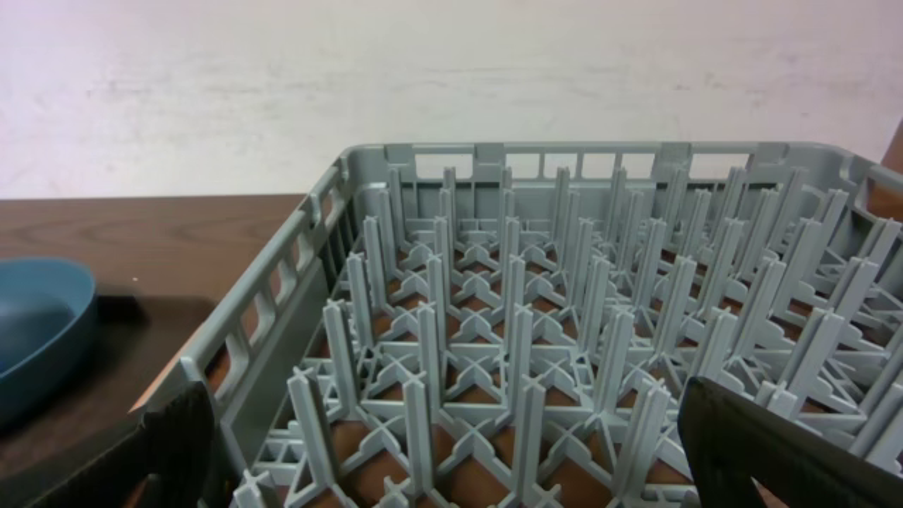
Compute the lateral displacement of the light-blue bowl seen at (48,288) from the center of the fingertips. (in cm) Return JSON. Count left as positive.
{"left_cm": 34.2}
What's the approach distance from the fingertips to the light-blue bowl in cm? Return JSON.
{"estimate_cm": 26.5}
